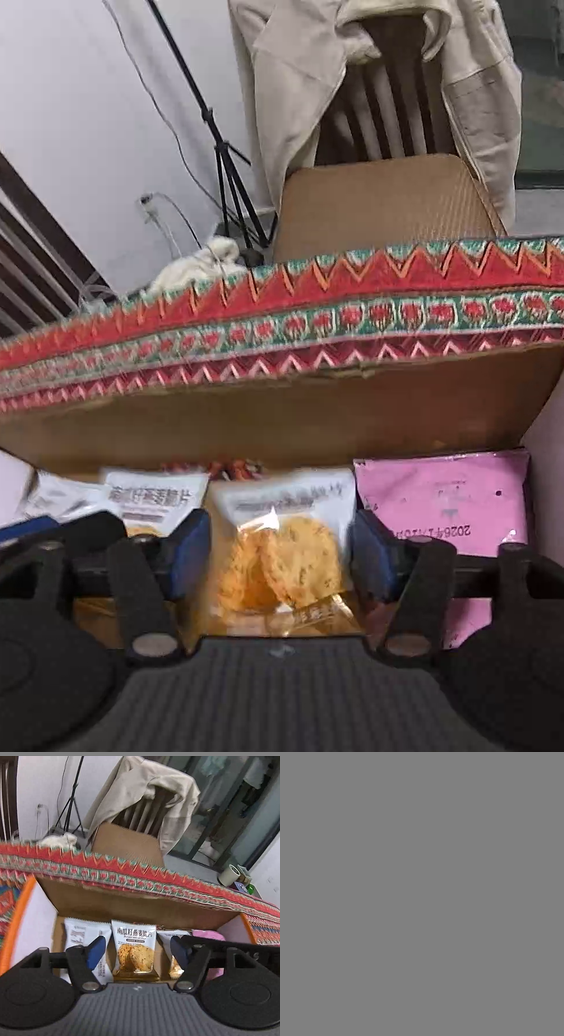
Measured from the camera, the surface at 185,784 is 0.714 metres away.
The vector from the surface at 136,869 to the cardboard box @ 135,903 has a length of 0.140 metres.
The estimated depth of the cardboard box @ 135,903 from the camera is 0.195 metres.
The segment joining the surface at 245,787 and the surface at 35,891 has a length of 3.064 metres.
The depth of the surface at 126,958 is 0.182 metres.
